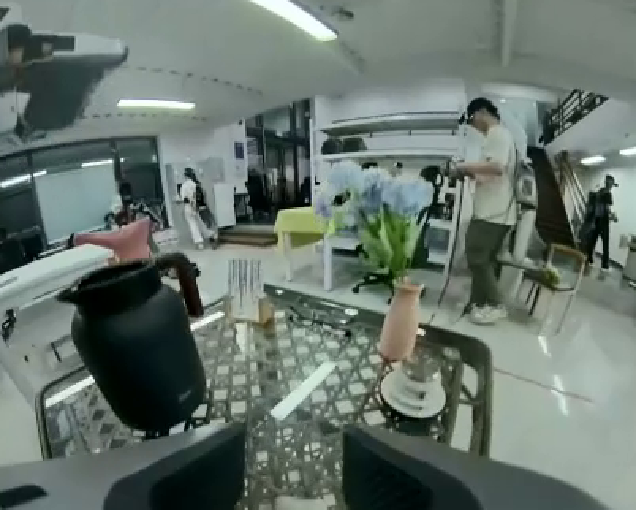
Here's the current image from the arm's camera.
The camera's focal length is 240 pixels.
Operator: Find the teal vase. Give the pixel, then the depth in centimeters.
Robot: teal vase not found
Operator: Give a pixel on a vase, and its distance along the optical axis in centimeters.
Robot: <397, 320>, 34.6cm
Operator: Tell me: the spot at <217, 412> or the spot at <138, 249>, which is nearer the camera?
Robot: the spot at <217, 412>
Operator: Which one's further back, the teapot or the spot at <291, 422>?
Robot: the spot at <291, 422>
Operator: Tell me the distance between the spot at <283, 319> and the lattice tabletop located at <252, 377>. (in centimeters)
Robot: 17.6cm
